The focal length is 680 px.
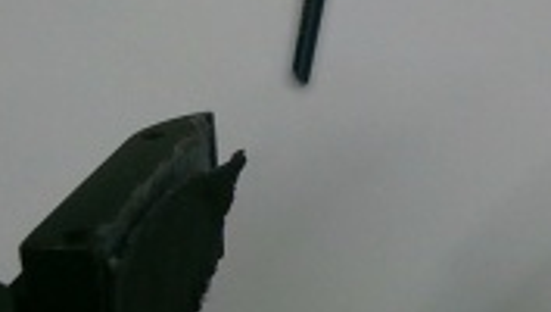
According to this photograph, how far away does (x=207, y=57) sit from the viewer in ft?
0.651

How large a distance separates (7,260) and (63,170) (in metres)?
0.025

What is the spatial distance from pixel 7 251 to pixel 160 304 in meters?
0.097

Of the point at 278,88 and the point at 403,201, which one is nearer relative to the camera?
the point at 403,201

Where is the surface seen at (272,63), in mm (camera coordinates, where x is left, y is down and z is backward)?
(0, -26, -196)

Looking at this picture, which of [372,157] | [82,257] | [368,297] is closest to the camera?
[82,257]

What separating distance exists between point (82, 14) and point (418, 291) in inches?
4.99

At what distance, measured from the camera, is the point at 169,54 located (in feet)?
0.654

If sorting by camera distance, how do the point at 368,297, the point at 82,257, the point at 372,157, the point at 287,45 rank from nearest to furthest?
the point at 82,257 → the point at 368,297 → the point at 372,157 → the point at 287,45

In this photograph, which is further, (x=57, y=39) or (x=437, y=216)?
(x=57, y=39)

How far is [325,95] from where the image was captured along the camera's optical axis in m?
0.189

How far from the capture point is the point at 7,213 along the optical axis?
17.4cm

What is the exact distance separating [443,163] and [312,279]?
0.047m

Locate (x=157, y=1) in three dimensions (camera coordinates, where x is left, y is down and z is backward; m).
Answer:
(0.035, -0.047, -0.211)

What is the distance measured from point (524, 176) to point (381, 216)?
41mm

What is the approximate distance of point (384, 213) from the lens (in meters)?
0.168

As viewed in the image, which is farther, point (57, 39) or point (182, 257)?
point (57, 39)

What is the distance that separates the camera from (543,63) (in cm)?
19.2

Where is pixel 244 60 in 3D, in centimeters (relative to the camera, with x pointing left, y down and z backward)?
(0.8, -2.7, -19.7)

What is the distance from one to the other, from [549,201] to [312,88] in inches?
2.81

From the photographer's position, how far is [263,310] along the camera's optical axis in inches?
6.16

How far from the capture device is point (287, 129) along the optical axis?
7.23 inches

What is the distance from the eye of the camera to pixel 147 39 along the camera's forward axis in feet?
0.666
